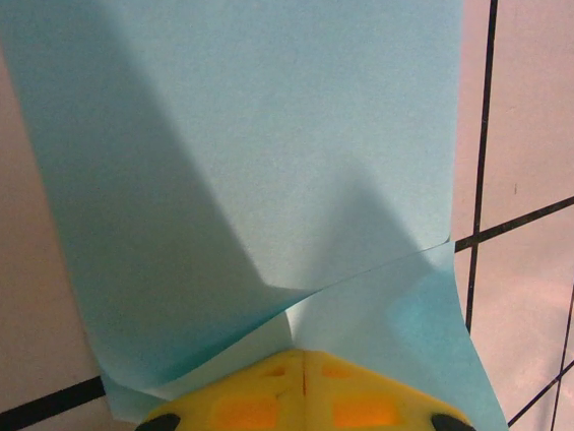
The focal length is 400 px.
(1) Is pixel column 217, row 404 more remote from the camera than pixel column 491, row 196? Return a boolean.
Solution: False
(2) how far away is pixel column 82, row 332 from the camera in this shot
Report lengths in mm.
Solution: 65mm
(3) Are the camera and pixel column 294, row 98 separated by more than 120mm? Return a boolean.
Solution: False
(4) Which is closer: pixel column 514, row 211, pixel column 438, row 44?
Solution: Pixel column 438, row 44
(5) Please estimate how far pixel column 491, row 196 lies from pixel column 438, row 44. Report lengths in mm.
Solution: 57mm
